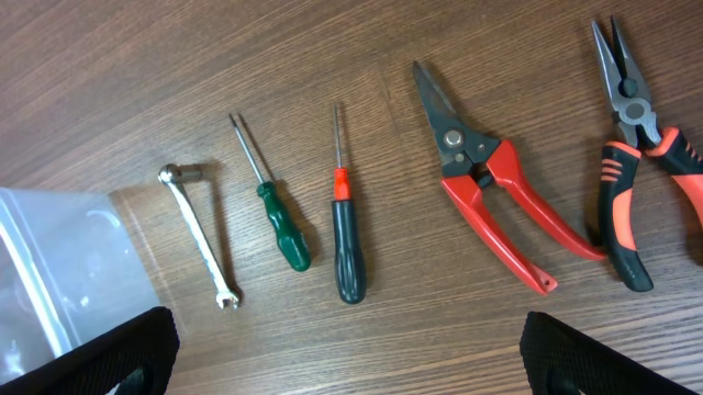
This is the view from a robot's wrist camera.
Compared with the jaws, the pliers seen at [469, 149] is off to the right.
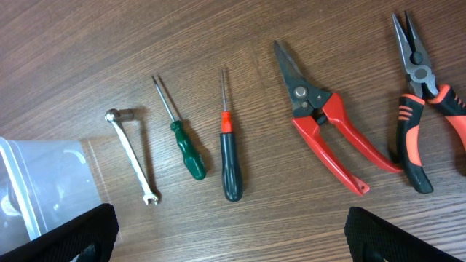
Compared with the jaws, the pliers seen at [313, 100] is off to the right.
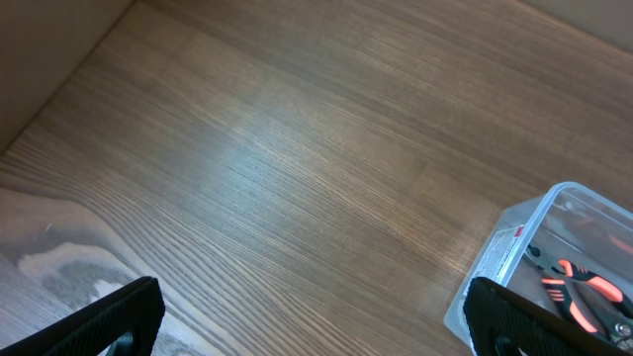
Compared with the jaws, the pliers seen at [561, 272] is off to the right.
